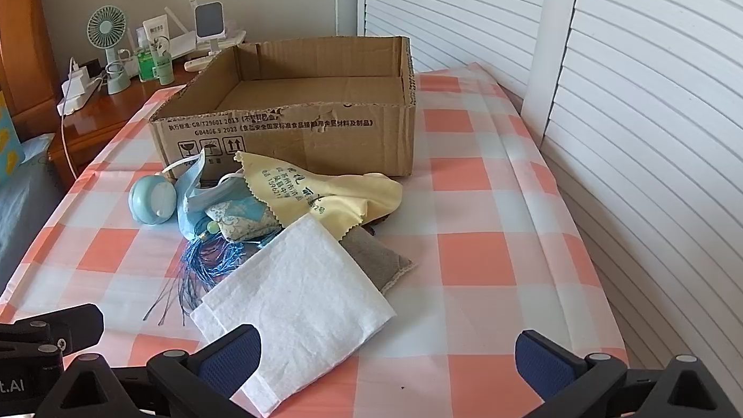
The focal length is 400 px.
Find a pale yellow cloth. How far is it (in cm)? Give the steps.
Position in the image: (345, 202)
Edge pixels: (250, 189), (391, 212)
Apparent size = √((391 - 250)² + (212 - 189)²) = 143 px
Actual size ≈ 11.3 cm
Distance from the camera = focal length · actual size / apparent size = 400 · 11.3 / 143 = 31.6 cm
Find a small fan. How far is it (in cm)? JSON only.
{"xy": [105, 26], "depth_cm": 61.0}
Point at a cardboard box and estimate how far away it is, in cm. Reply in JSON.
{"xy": [327, 105], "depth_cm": 31.2}
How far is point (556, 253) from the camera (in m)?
0.303
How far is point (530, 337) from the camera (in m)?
0.131
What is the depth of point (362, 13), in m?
0.994
